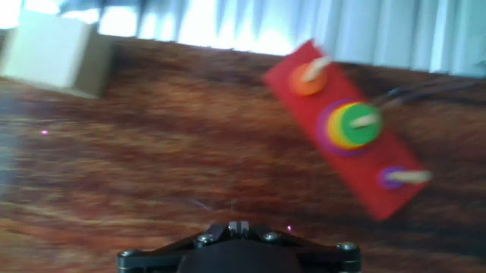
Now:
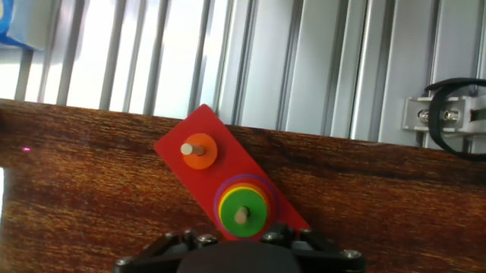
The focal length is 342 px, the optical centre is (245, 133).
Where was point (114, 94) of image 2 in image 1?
[222, 34]
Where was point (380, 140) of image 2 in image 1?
[456, 74]
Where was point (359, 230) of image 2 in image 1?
[441, 150]
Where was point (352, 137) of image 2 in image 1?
[433, 71]
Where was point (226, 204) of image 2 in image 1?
[342, 118]
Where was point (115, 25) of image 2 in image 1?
out of view
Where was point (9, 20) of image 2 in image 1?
out of view
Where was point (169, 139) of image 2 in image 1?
[277, 69]
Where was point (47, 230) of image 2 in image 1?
[165, 153]
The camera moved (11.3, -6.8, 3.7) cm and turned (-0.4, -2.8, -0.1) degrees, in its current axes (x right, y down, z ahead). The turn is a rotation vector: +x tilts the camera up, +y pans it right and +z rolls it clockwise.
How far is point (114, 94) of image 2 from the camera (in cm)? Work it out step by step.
Same point in image 1: (222, 34)
Lens distortion: small
Without the rotation = (222, 34) rotated by (0.4, 2.8, 0.1) degrees = (239, 32)
Shift in x = 239 - 114 = 125 px
Pixels from centre = 239 - 245 = -6 px
Depth = (focal length * move right - pixels from centre * move ahead) / shift = (342 * 11.3 - (-6) * 3.7) / 125 = (3864.6 - (-22.2)) / 125 = 3886.8 / 125 = 31.1 cm
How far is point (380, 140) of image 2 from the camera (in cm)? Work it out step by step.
Same point in image 1: (456, 74)
Lens distortion: small
Without the rotation = (456, 74) rotated by (0.4, 2.8, 0.1) degrees = (480, 70)
Shift in x = 480 - 380 = 100 px
Pixels from centre = 480 - 245 = 235 px
Depth = (focal length * move right - pixels from centre * move ahead) / shift = (342 * 11.3 - 235 * 3.7) / 100 = (3864.6 - 869.5) / 100 = 2995.1 / 100 = 30.0 cm
